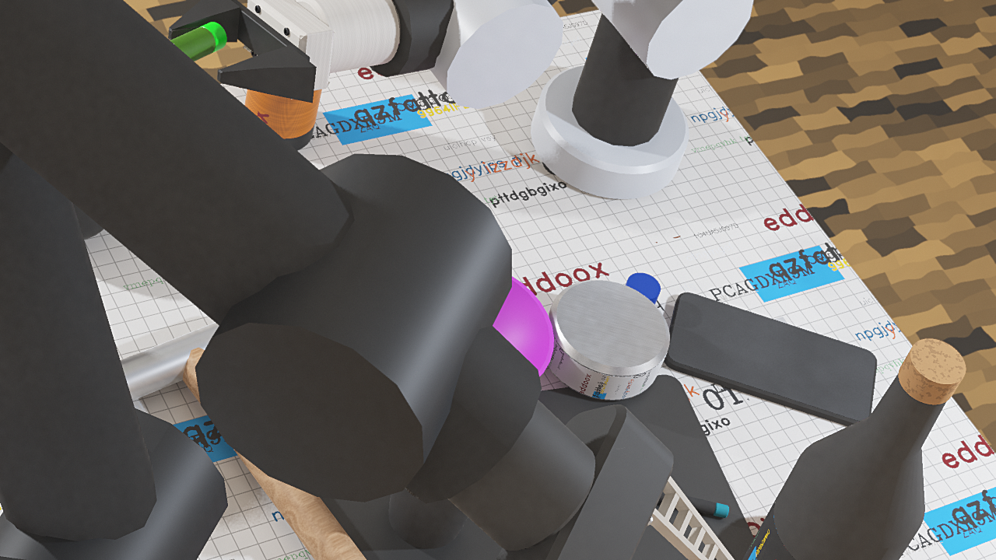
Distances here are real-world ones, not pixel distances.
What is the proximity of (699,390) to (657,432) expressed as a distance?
2.16 inches

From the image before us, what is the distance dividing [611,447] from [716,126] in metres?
0.75

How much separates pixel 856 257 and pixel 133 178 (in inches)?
77.22

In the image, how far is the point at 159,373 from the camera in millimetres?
1253

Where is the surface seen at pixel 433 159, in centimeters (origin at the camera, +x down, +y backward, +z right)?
(-8.9, -147.0, -4.8)

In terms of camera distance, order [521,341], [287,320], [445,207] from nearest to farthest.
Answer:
1. [287,320]
2. [445,207]
3. [521,341]

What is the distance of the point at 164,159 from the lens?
75.2 cm

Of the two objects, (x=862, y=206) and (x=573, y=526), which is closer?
(x=573, y=526)

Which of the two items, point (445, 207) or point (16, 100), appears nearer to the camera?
point (16, 100)

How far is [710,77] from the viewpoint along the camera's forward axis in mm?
2797

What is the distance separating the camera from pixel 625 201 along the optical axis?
58.44 inches

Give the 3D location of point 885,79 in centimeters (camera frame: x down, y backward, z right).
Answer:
(-29.1, -287.9, 56.3)

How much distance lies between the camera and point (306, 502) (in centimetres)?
120.8

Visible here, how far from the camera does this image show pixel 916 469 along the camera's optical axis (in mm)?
1061

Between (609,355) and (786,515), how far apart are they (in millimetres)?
256

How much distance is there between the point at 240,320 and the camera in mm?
752

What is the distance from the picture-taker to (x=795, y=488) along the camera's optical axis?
108.9 cm
